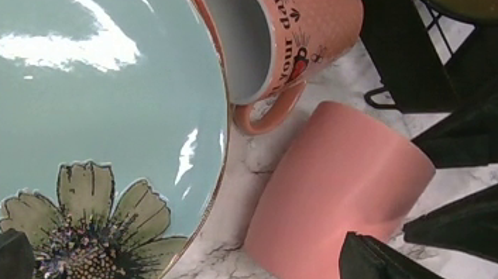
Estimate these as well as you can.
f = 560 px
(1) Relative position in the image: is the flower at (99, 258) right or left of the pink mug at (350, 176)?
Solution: Left
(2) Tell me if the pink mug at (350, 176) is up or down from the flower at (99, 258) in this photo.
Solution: Up
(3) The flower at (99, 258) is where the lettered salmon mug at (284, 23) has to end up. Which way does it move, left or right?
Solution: Left
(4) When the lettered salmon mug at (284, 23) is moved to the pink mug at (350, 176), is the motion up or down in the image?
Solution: Down
